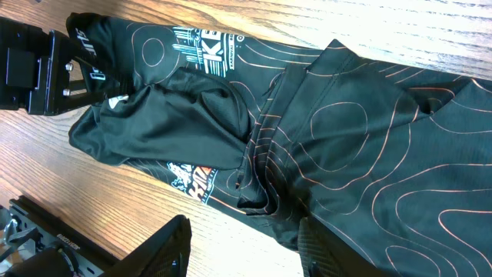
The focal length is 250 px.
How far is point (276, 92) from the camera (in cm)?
21.6
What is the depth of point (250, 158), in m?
0.23
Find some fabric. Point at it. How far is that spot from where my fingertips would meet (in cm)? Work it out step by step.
Where the fingertips would meet: at (243, 229), depth ≈ 9.5 cm
Fabric: at (339, 138), depth ≈ 20.8 cm
Ahead = object depth - fingertip depth = 20.8 - 9.5 = 11.3 cm
Right of the fingertips ≈ 8.0 cm
Down from the fingertips ≈ -3.4 cm
Distance = sqrt(ahead^2 + right^2 + down^2) = sqrt(11.3^2 + 8.0^2 + (-3.4)^2) = 14.3 cm
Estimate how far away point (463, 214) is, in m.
0.18
